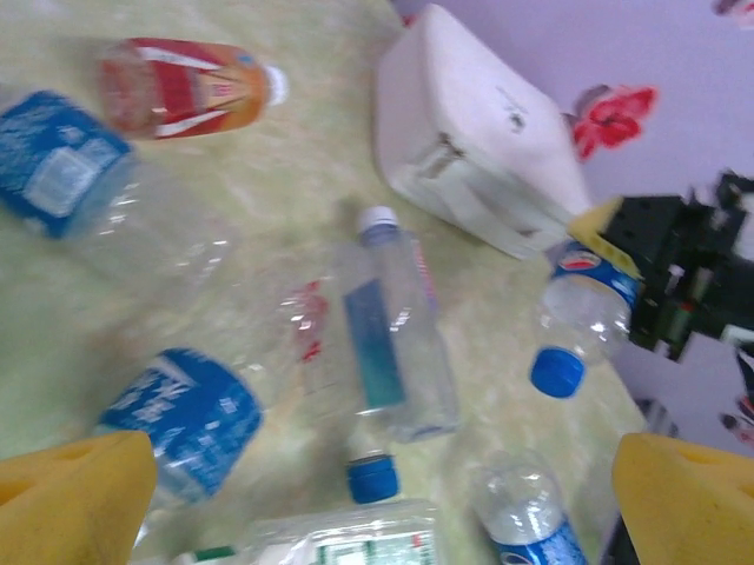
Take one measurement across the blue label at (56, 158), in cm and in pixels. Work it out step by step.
Actual span ≈ 5.9 cm
Edges: (16, 214), (88, 115)
Apparent span = √((88 - 16)² + (214 - 115)²) = 122 px
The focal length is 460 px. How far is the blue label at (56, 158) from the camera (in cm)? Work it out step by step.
Distance = focal length · actual span / apparent span = 460 · 5.9 / 122 = 22.2 cm
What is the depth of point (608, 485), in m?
0.484
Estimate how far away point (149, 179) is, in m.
0.241
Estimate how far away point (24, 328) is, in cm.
22.8
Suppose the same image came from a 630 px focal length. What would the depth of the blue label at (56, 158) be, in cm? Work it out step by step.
Distance = focal length · actual span / apparent span = 630 · 5.9 / 122 = 30.5 cm
